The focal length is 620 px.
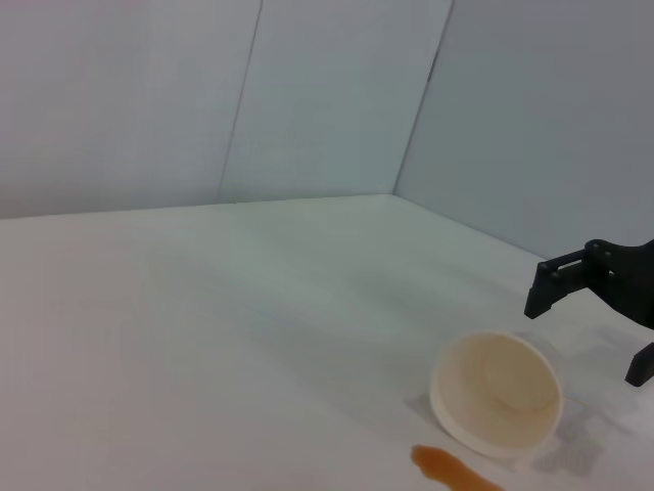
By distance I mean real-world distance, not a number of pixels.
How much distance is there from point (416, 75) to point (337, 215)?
261 mm

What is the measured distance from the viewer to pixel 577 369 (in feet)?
1.733

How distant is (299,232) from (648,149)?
1.505ft

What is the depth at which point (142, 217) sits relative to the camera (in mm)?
549

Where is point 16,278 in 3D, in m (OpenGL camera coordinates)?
(-0.187, -0.019, -0.387)

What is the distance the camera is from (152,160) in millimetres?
576

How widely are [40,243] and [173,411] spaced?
196 millimetres

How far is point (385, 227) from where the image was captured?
767 mm

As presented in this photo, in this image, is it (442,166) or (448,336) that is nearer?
(448,336)

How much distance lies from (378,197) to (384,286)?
1.164 feet

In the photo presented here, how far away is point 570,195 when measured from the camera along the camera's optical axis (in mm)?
830

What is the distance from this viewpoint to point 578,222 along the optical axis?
82.9 cm

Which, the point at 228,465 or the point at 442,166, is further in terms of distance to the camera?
the point at 442,166

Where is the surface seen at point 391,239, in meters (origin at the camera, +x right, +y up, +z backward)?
(0.084, 0.010, -0.726)

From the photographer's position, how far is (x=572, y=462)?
0.386m

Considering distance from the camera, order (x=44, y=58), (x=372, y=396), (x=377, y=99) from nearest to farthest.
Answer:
1. (x=372, y=396)
2. (x=44, y=58)
3. (x=377, y=99)

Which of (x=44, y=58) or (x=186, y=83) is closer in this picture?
(x=44, y=58)

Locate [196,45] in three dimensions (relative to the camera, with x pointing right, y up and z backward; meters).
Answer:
(-0.111, 0.182, -0.562)

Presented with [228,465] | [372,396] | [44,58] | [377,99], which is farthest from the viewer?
[377,99]

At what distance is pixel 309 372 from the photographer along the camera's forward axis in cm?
38.8

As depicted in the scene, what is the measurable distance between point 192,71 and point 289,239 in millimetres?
181

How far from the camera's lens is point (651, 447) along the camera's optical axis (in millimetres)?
436

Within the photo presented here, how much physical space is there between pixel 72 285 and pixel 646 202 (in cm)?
69.0
